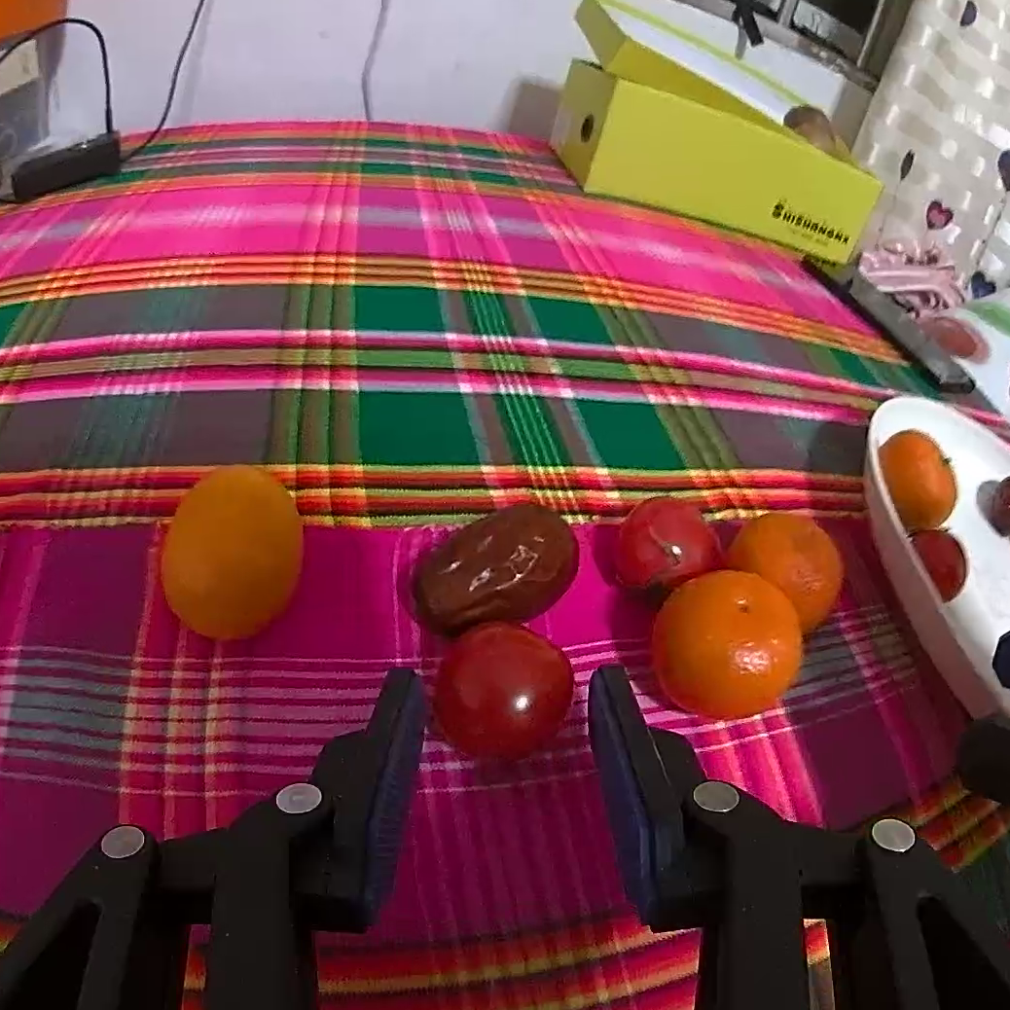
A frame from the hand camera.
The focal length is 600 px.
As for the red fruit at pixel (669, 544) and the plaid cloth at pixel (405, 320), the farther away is the plaid cloth.
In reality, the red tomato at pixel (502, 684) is 2.7 cm wide.
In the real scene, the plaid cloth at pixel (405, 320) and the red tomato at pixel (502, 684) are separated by 16.6 cm, point to point.
